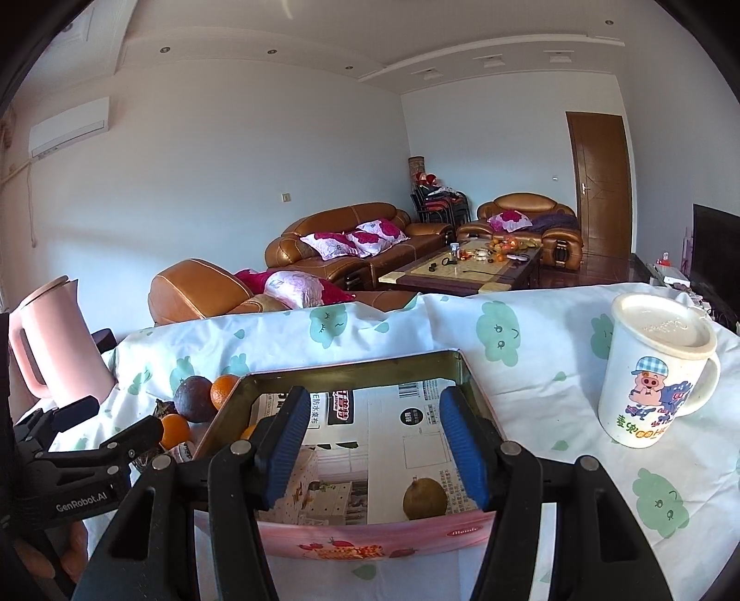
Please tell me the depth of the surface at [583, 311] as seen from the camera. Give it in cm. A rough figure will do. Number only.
24
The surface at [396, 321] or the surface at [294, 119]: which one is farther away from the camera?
surface at [294, 119]
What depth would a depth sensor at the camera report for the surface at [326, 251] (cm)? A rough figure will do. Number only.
237
